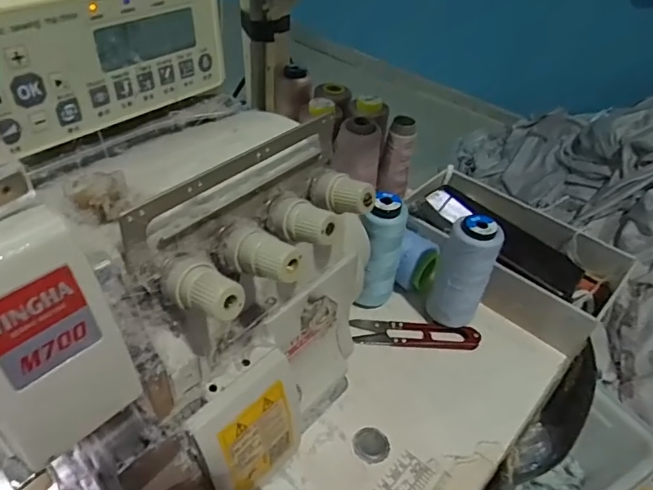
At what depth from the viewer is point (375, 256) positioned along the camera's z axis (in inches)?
16.99

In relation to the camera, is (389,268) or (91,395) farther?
(389,268)

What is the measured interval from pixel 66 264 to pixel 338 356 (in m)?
0.264

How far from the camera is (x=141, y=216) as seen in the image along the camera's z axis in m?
0.201

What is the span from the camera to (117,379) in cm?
19.2

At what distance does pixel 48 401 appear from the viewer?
0.170m

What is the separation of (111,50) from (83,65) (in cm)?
1.7

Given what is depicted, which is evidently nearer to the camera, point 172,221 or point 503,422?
point 172,221

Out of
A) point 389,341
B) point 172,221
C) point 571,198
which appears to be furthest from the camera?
point 571,198

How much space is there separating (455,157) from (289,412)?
1.967 m

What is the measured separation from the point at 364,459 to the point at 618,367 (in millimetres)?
1241

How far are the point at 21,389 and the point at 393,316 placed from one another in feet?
1.173

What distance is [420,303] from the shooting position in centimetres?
49.0

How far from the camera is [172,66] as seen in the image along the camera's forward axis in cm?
27.9

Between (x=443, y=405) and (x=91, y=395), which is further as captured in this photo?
(x=443, y=405)

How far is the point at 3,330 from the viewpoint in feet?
0.501

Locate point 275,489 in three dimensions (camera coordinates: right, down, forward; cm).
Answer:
(-3.5, 16.8, 34.6)

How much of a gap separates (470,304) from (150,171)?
30.4 cm

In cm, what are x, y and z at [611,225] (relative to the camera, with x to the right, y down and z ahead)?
(77.8, -5.2, 143.7)

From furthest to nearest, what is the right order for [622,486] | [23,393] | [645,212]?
[645,212], [622,486], [23,393]

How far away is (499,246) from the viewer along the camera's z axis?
0.407 m

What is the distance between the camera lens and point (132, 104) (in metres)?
0.268

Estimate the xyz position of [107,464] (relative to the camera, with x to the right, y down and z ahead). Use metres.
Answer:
(-0.098, 0.098, 0.219)
